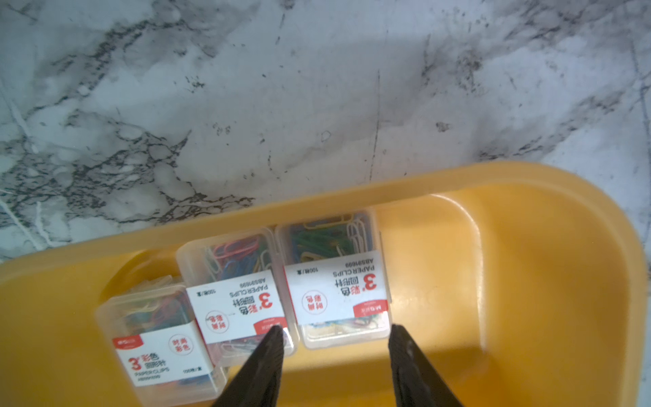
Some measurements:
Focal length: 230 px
Input: How far from the camera would you say pixel (307,189) is (cm)? Roughly is fine.
Output: 13 centimeters
Input: Estimate the distance between the camera and pixel (264,255). I need it in cm. Roughly is fine.
Output: 11 centimeters
Input: I want to know how far pixel (134,208) is from the camera. I need it in cm. Roughly is fine.
Output: 13 centimeters
Input: Checking: how far is pixel (311,82) from pixel (134,208) (cm)? Roughly is fine.
Output: 12 centimeters
Input: the depth at pixel (492,231) (cm)? Roughly is fine.
Output: 12 centimeters
